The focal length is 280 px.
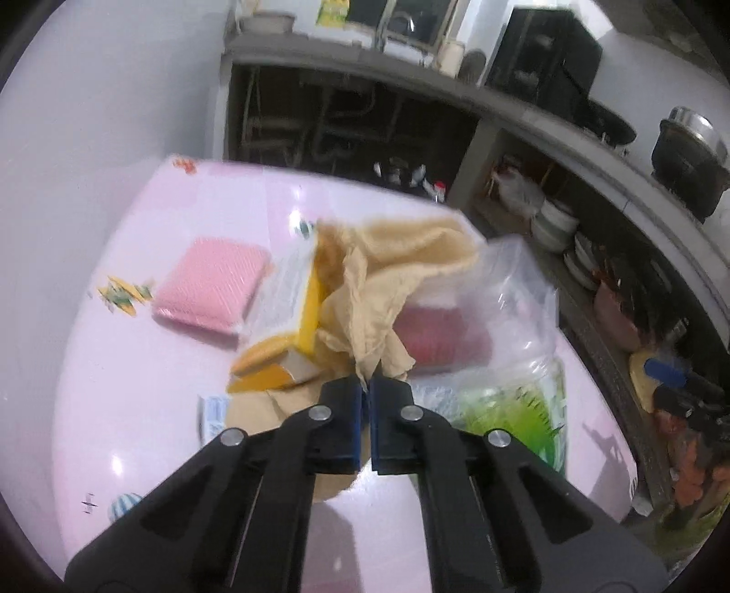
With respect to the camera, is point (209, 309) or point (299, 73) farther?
point (299, 73)

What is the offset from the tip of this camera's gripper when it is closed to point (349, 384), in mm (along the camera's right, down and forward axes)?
(-6, -1, -35)

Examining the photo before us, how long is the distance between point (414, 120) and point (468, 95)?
0.406 meters

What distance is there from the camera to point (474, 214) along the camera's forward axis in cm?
107.5

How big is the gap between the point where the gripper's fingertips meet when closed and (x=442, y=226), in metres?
0.096

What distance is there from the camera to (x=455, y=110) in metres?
1.149

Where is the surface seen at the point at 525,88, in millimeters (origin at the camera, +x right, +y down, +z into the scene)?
(739, -937, 893)

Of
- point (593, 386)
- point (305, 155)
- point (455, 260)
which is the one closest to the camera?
point (455, 260)

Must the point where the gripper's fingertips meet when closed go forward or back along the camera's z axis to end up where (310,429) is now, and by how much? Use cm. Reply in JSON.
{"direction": "back", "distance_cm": 5.9}

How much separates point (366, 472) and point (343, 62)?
1093 mm

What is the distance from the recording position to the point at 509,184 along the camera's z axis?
896 millimetres

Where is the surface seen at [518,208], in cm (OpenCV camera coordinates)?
(58.2, -31.0, 92.7)

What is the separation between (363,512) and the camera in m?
0.138

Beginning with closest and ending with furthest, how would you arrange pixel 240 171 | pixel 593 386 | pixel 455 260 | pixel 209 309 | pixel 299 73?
pixel 455 260
pixel 209 309
pixel 593 386
pixel 240 171
pixel 299 73

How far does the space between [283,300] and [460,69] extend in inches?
67.73

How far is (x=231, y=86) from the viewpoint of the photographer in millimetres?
743

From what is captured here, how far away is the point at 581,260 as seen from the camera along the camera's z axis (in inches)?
27.84

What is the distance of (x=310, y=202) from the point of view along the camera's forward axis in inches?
15.11

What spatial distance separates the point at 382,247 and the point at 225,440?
0.124 m

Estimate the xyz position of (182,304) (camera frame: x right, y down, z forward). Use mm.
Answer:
(-142, 12, 183)

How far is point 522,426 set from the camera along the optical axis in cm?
11.1

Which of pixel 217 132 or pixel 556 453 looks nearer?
pixel 556 453

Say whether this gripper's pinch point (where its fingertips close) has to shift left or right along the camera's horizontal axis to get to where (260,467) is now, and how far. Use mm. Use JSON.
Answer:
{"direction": "left", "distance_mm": 30}

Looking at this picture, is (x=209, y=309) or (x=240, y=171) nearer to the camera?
(x=209, y=309)

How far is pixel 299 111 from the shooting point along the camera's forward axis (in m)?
1.194

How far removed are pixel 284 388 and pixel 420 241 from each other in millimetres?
112

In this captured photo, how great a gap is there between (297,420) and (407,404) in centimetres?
3.6
